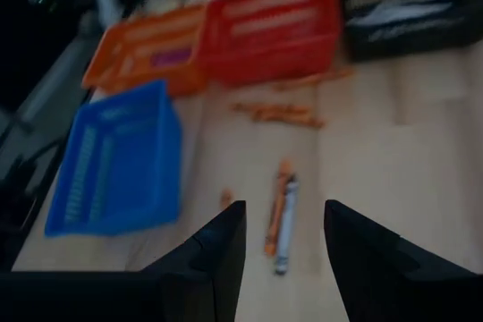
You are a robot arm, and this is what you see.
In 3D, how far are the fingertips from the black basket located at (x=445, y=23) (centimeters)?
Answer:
26.2 cm.
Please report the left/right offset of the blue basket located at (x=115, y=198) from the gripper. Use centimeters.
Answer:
Left: 16.9 cm.
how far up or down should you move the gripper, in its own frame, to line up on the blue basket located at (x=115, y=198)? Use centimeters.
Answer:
Down: 9.4 cm.
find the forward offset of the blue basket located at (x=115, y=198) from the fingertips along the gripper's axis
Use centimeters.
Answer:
18.9 cm.
